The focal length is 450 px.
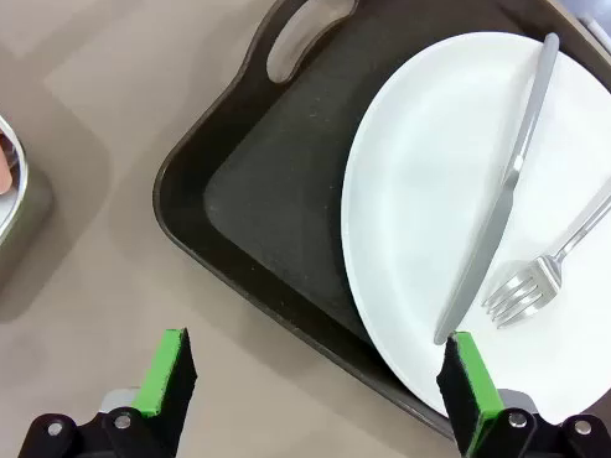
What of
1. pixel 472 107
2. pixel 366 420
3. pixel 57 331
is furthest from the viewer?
pixel 472 107

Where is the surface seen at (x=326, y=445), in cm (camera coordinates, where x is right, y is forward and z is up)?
(1.1, 24.2, -12.6)

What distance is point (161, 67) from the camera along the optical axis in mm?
246

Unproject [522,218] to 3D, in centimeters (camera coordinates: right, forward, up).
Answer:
(13.9, 26.6, 0.6)

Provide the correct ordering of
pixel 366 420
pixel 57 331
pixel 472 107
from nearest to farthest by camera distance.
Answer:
pixel 57 331 < pixel 366 420 < pixel 472 107

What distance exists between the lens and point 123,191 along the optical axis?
23.7 centimetres

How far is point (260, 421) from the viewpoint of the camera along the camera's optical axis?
0.780ft

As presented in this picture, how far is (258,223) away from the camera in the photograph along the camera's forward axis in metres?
0.247

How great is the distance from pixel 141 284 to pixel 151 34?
0.149m

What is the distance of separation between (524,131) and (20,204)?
0.289 metres

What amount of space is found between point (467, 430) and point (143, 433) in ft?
0.259

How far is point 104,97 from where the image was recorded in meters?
0.240

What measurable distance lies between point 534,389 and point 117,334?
0.254 metres

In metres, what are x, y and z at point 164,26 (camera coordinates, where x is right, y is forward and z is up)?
(-0.088, 0.248, 0.124)

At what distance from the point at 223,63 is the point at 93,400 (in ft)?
0.688

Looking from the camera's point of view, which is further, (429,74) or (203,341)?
(429,74)

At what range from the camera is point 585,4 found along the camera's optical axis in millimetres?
1228

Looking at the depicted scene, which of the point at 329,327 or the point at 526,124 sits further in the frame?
the point at 526,124

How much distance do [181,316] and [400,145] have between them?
0.157m

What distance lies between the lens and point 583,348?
0.845ft

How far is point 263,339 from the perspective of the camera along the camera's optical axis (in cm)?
24.2

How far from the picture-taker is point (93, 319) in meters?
0.229
